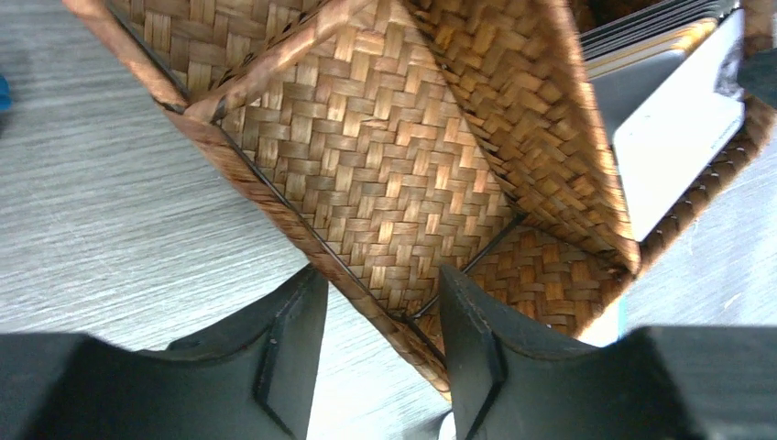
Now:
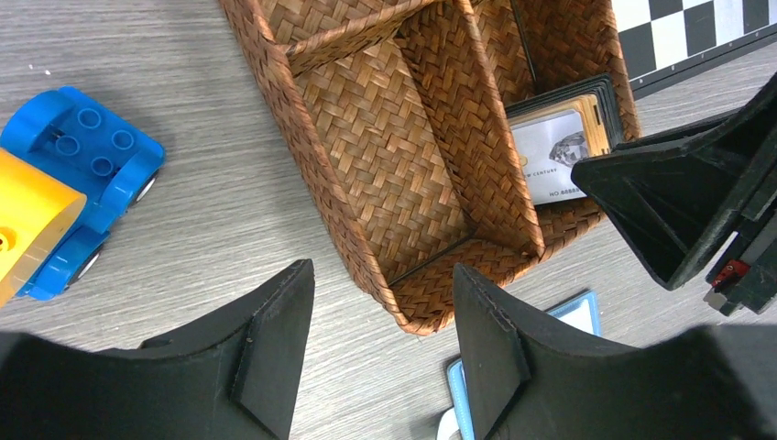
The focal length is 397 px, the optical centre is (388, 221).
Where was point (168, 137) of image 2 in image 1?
[15, 58]
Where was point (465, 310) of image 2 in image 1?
on the gripper
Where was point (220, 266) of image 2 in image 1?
[139, 266]
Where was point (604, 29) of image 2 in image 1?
out of view
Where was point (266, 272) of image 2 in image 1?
[212, 271]
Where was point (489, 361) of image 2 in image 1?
on the gripper
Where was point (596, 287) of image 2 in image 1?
hidden
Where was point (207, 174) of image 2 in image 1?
[101, 125]
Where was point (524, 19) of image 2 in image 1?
out of view
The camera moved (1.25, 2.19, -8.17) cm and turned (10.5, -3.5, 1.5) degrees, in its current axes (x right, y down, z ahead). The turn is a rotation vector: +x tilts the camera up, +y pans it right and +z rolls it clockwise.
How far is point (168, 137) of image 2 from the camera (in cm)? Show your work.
Same point in image 1: (15, 58)
Lens distortion: small
Without the rotation = (15, 58) rotated by (-10.5, 3.5, -1.5) degrees = (73, 152)
Parallax in x = 73 − 168 = -95 px
Pixels from centre = 73 − 388 = -315 px
Depth = (focal length × move right − pixels from centre × move ahead) / parallax = (397 × 1.25 − (-315) × (-8.17)) / (-95) = (496.25 − 2573.55) / (-95) = -2077.3 / (-95) = 21.9 cm
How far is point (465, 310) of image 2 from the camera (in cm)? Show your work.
Same point in image 1: it moves with the camera, so can't triangulate
Depth ≈ 12.2 cm
